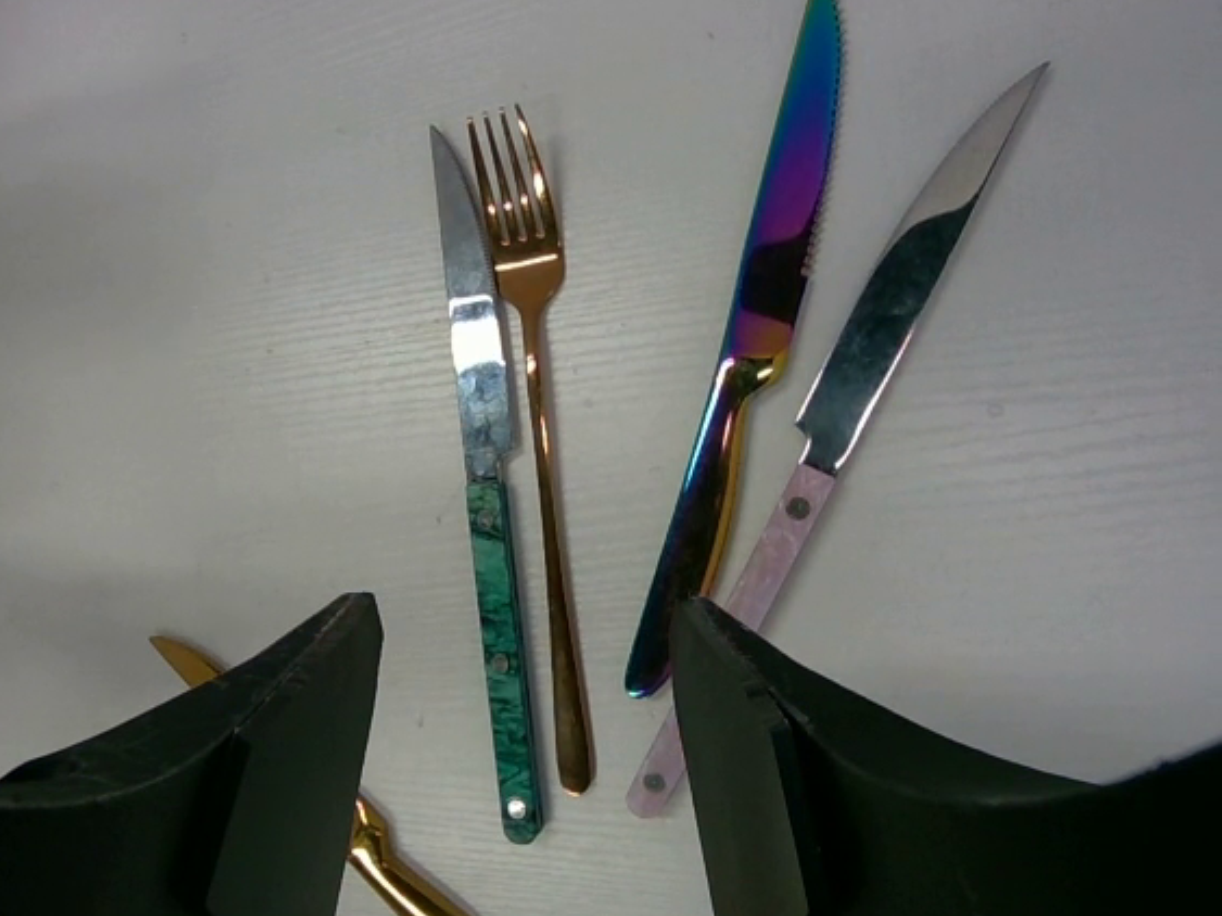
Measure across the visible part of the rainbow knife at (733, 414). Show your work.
Physical size: about 19.7 cm
Edge pixels: (659, 687), (839, 25)
Size in the image = sqrt((839 - 659)^2 + (687 - 25)^2) = 686 px
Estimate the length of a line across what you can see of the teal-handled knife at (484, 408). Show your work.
Physical size: about 21.8 cm
Edge pixels: (460, 165), (527, 841)
Size in the image = sqrt((527 - 460)^2 + (841 - 165)^2) = 679 px
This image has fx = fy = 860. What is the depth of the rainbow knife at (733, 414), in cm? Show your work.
Depth = focal length * physical size / size in the image = 860 * 19.7 / 686 = 24.7 cm
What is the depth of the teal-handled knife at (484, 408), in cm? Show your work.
Depth = focal length * physical size / size in the image = 860 * 21.8 / 679 = 27.6 cm
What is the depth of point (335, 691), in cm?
11.8
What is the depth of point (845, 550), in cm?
24.1
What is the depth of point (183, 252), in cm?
32.4
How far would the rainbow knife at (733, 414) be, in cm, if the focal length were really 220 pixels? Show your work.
Depth = focal length * physical size / size in the image = 220 * 19.7 / 686 = 6.3 cm
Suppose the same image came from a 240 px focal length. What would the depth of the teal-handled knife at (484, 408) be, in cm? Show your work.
Depth = focal length * physical size / size in the image = 240 * 21.8 / 679 = 7.7 cm
